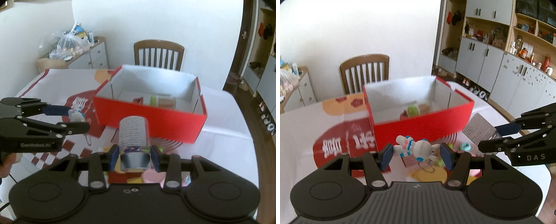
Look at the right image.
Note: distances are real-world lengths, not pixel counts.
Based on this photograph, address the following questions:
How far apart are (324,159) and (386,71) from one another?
1018 millimetres

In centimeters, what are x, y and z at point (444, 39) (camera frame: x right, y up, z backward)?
(68.0, 182.9, -269.4)

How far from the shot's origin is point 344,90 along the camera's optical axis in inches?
39.79

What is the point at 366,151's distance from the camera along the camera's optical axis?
316 mm

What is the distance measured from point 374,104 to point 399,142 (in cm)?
30.8

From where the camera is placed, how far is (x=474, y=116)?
0.596 feet

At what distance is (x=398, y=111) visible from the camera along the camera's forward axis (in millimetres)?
466

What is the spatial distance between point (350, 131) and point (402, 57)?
40.39 inches

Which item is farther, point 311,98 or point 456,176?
point 311,98

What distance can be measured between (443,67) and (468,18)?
135.7 cm

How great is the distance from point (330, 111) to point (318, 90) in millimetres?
803

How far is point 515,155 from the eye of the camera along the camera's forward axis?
9.8 cm

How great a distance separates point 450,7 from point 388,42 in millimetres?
2402

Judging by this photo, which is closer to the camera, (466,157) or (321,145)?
(466,157)

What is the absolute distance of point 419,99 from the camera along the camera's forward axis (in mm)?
512

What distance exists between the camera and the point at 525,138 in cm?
10.3

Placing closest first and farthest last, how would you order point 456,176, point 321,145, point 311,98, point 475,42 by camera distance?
point 456,176
point 321,145
point 311,98
point 475,42

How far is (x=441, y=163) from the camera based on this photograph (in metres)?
0.304

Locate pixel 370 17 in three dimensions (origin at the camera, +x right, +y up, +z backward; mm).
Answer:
(-377, 810, -795)

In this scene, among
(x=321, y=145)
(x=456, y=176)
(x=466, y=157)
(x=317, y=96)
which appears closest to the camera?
(x=456, y=176)

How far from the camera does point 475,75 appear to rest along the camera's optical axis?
219.4 centimetres

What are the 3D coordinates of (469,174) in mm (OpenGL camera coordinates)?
(126, -141, -265)

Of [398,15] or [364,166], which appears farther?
[398,15]
